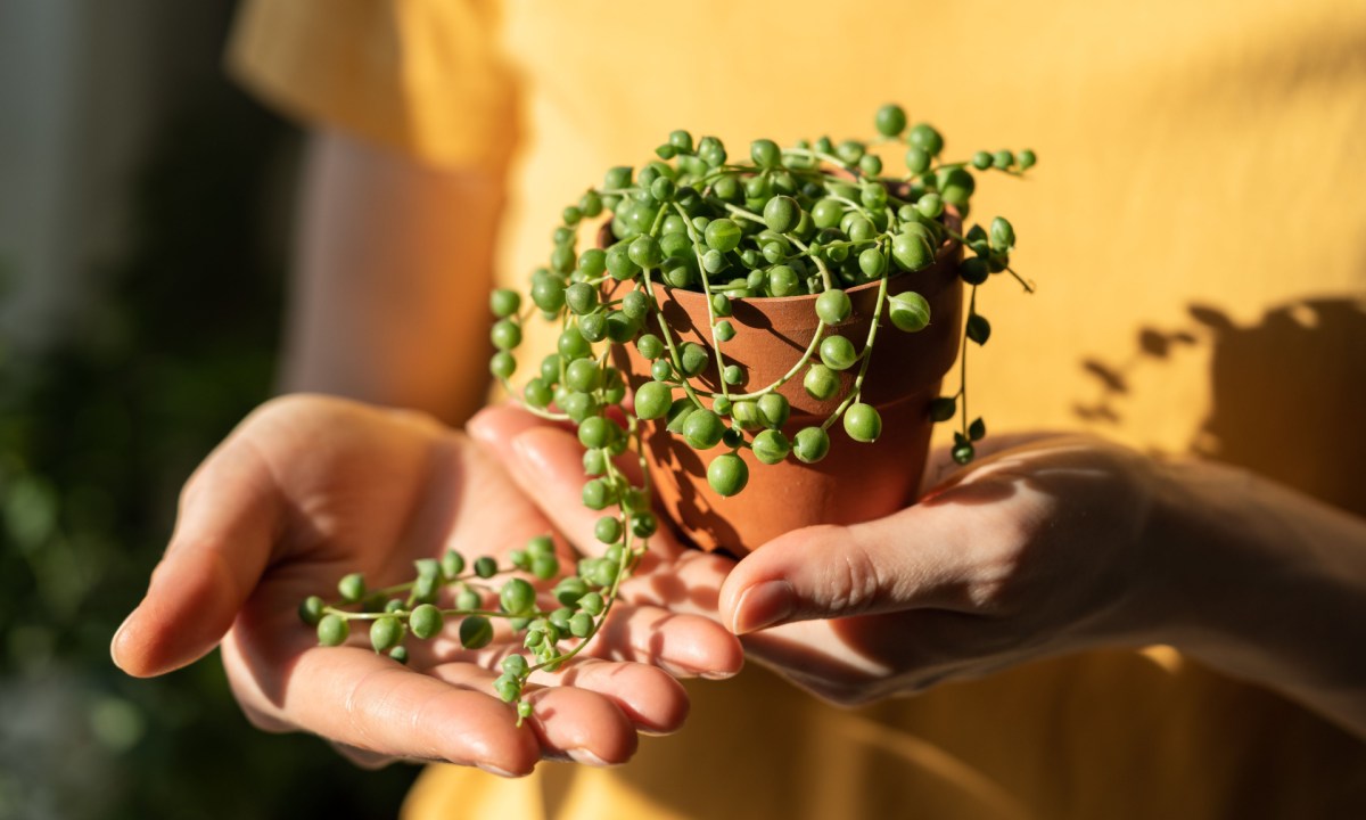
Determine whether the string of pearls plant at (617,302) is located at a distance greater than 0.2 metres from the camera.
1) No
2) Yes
2) Yes
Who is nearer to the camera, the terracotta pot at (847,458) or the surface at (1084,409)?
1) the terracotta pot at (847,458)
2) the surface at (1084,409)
1) the terracotta pot at (847,458)
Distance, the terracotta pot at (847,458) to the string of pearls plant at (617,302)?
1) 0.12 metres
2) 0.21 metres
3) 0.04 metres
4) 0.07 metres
4) 0.07 metres
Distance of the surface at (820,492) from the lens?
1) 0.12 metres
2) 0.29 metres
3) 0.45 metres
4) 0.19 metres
3) 0.45 metres
